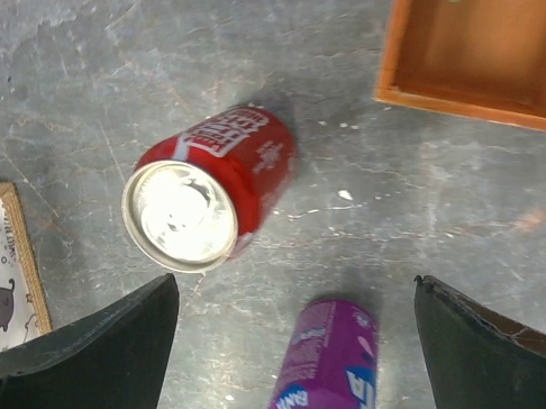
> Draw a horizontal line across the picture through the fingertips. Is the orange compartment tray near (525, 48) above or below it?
The orange compartment tray near (525, 48) appears above the fingertips in the picture.
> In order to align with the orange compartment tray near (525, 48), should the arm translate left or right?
Right, I think.
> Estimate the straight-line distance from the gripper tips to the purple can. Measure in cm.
Roughly 11.7 centimeters.
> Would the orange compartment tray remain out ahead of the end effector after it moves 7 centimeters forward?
Yep
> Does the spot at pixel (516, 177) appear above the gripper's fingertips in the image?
Yep.
